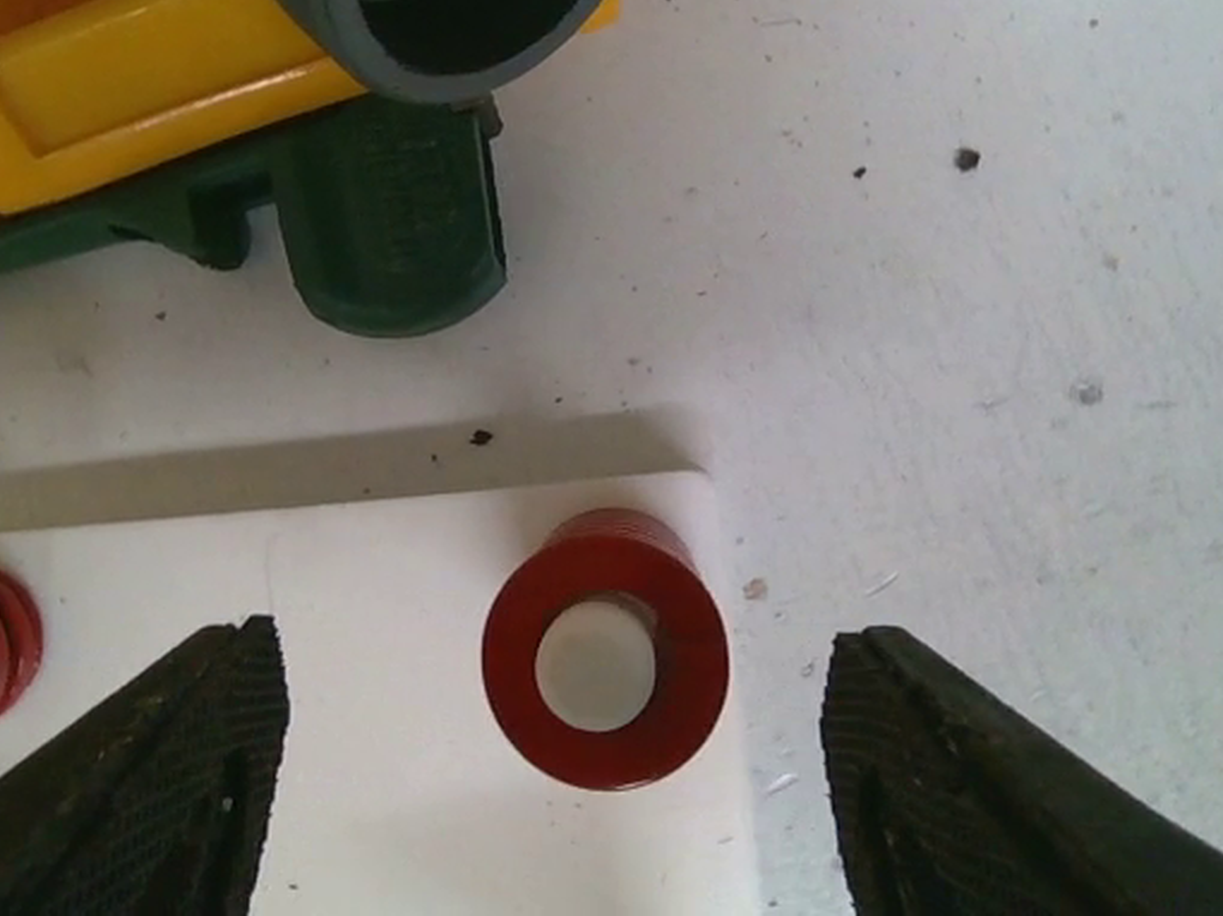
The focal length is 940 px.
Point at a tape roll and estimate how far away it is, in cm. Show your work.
Location: (619, 557)
Edge pixels: (546, 543), (663, 777)
Size in the image = √((663 - 546)² + (777 - 543)²) = 262 px
True size ≈ 3.0 cm
Distance = focal length · true size / size in the image = 940 · 3.0 / 262 = 10.8 cm
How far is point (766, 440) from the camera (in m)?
0.17
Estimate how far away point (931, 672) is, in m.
0.08
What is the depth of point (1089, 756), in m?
0.16
